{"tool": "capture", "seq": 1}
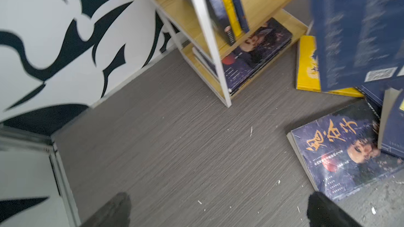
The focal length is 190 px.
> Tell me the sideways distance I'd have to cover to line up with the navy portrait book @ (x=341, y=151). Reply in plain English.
The left-right offset of the navy portrait book @ (x=341, y=151) with respect to the end effector is 0.265 meters right.
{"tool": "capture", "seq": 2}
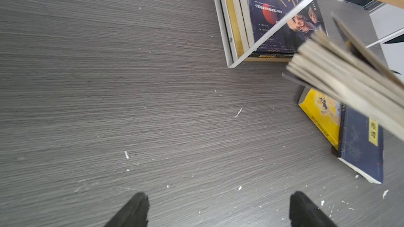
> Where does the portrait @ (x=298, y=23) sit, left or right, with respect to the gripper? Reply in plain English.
To line up with the portrait @ (x=298, y=23), the gripper must shift right.
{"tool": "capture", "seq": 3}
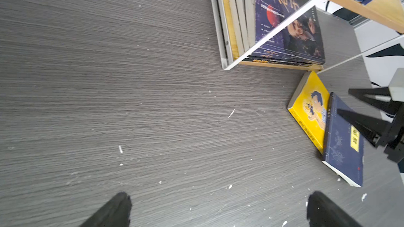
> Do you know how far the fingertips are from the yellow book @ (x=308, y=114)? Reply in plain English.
Distance from the fingertips to the yellow book @ (x=308, y=114): 0.404 meters.
